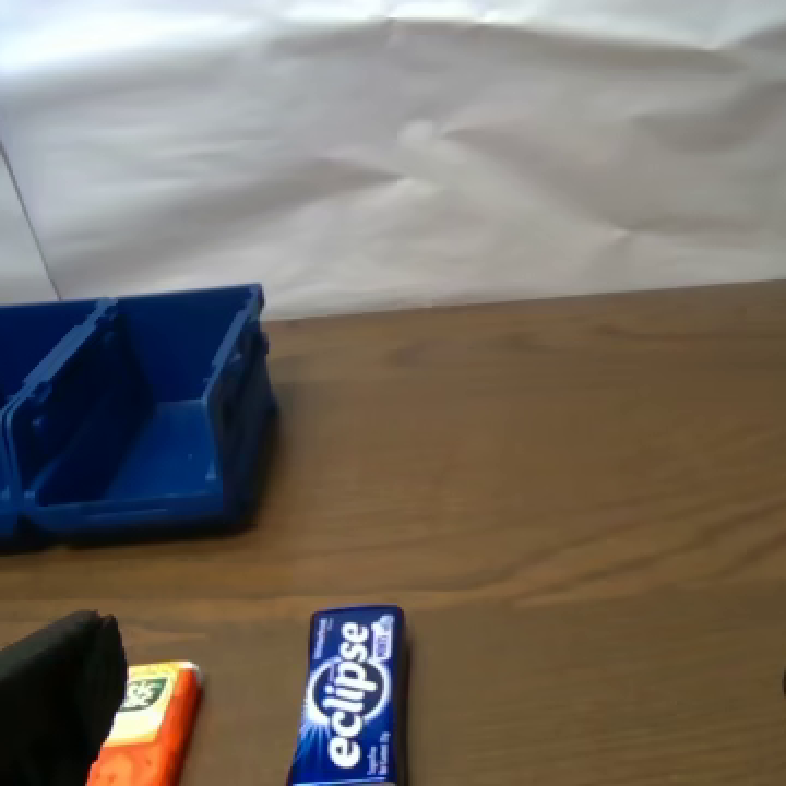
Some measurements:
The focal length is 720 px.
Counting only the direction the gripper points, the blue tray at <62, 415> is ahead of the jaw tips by 25.2 centimeters.
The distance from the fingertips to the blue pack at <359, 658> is 18.3 centimeters.
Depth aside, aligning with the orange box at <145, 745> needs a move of 11.5 centimeters to the left and 15.3 centimeters down.
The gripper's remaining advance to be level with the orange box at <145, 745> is 8.8 centimeters.
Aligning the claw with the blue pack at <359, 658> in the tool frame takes 4.1 centimeters to the left and 13.7 centimeters down.
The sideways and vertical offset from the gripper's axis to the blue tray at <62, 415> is 21.8 centimeters to the left and 11.3 centimeters down.
